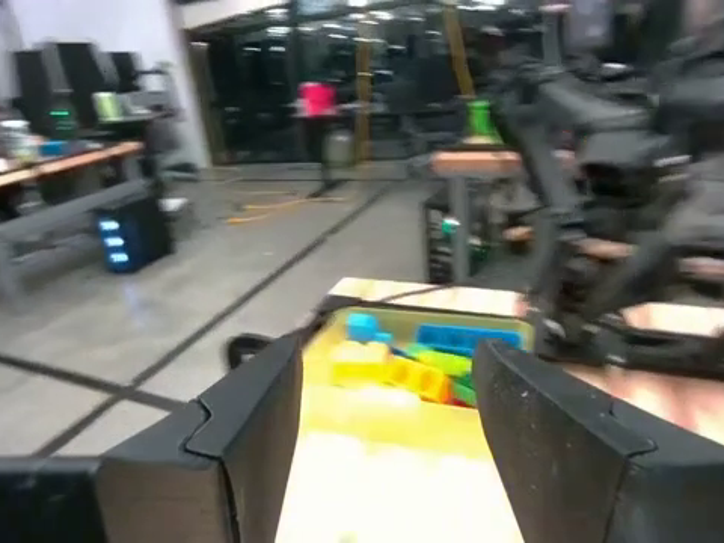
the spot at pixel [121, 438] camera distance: 189 centimetres
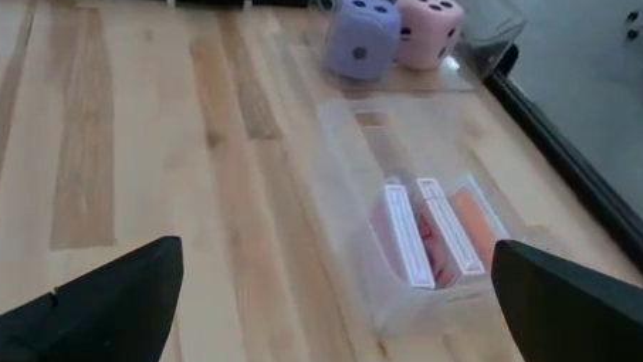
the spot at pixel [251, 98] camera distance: 53 centimetres
